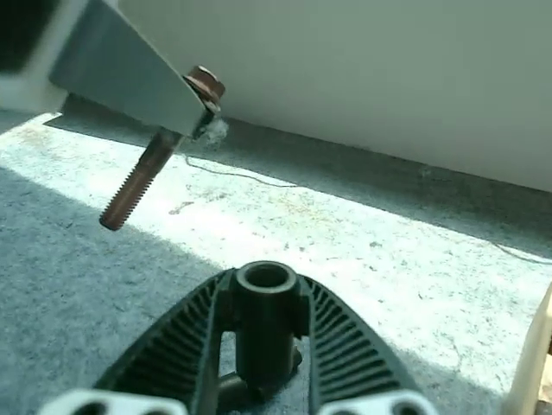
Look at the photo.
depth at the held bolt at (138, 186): 16 centimetres
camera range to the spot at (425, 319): 27 centimetres
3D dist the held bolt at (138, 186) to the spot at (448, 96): 36 centimetres
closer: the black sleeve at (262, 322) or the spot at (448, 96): The black sleeve at (262, 322)
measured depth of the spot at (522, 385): 19 centimetres
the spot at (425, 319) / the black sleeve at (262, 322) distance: 19 centimetres
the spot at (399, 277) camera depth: 30 centimetres
